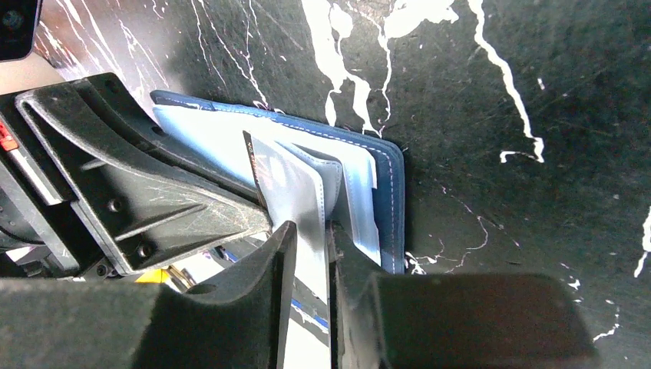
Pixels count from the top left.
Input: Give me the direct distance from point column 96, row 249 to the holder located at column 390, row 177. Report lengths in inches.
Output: 6 inches
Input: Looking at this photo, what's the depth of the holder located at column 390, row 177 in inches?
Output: 5 inches
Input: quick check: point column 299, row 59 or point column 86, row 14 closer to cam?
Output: point column 299, row 59
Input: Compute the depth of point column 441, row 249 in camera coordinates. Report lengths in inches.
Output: 5 inches
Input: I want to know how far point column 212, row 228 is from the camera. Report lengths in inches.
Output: 7 inches
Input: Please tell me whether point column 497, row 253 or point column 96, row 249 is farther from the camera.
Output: point column 96, row 249
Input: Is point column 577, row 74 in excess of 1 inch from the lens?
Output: yes
